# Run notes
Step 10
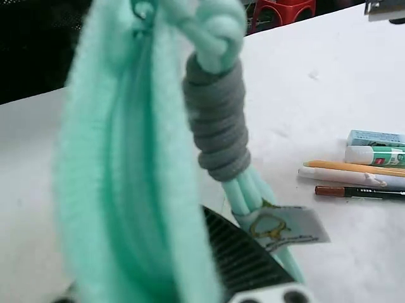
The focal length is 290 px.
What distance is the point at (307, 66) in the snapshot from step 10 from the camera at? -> 442 mm.
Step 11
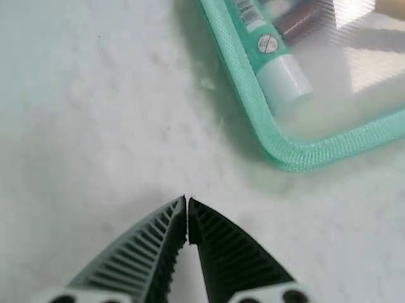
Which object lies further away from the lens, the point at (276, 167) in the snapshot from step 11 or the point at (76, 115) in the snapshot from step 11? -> Farther: the point at (76, 115) in the snapshot from step 11
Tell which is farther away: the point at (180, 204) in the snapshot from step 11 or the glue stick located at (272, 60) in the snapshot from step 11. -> Probably the glue stick located at (272, 60) in the snapshot from step 11.
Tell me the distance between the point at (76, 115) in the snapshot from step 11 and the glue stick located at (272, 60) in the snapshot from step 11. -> Looks like 127 mm.
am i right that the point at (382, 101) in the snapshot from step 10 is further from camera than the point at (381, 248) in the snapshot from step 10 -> Yes
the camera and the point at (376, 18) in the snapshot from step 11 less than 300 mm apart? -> Yes
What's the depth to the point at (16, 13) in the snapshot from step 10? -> Close to 420 mm.
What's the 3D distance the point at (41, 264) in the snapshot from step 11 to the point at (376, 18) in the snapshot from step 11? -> Around 250 mm.
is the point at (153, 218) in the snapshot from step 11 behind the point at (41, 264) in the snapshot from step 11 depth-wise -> No
